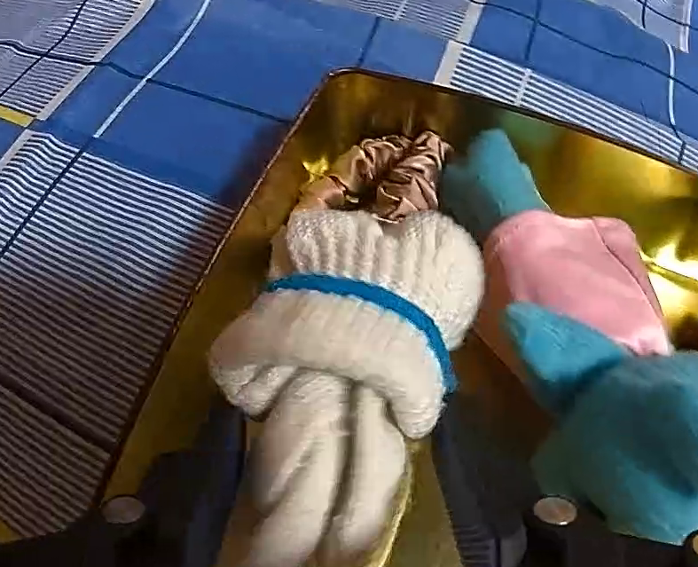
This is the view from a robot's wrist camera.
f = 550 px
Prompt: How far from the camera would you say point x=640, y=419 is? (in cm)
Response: 10.5 cm

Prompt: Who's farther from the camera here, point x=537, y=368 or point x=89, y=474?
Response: point x=89, y=474

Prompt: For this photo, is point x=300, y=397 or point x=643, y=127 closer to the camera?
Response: point x=300, y=397

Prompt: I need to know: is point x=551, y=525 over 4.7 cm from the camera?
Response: yes

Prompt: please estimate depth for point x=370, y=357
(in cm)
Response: 10.5 cm

